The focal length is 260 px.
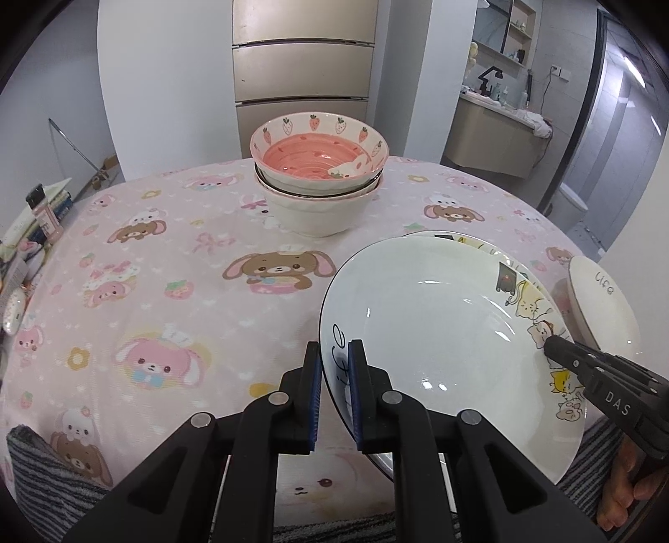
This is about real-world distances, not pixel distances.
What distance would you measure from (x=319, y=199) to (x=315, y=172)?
0.270 feet

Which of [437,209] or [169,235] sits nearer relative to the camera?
[169,235]

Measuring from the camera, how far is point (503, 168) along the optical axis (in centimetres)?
127.2

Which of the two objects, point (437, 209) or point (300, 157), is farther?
point (437, 209)

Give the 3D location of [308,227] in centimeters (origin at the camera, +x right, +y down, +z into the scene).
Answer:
(-2.3, -4.9, 22.5)

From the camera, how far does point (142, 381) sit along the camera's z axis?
0.14 meters

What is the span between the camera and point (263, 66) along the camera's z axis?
2.133ft

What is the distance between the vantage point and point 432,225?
285 mm

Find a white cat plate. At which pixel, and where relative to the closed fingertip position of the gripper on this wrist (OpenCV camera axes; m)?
(439, 334), offset (0.080, 0.005, 0.050)

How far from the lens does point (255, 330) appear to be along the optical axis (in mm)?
182

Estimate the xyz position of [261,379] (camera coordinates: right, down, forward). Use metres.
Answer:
(-0.049, 0.065, 0.158)

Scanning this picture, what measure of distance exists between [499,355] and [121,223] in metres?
0.46

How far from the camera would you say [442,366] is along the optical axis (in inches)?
6.61

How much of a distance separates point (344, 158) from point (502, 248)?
0.730 ft

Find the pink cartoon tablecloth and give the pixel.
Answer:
[167, 250]

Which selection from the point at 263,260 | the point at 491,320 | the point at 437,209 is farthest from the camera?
the point at 437,209

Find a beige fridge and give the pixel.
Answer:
(302, 54)

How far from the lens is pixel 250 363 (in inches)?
6.48

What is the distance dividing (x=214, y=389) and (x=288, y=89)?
3.269ft

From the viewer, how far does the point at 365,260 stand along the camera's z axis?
0.17m
